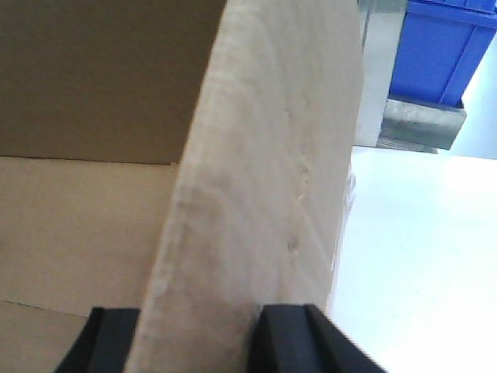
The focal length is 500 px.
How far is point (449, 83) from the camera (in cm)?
79.0
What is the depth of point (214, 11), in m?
0.225
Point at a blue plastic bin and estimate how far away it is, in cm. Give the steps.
Location: (443, 42)
Edges: (440, 103), (460, 9)
Apparent span = √((460 - 440)² + (103 - 9)²) = 96 px
Actual span ≈ 14.3 cm
Distance = focal length × actual span / apparent span = 500 × 14.3 / 96 = 74.5 cm
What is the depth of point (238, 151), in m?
0.094
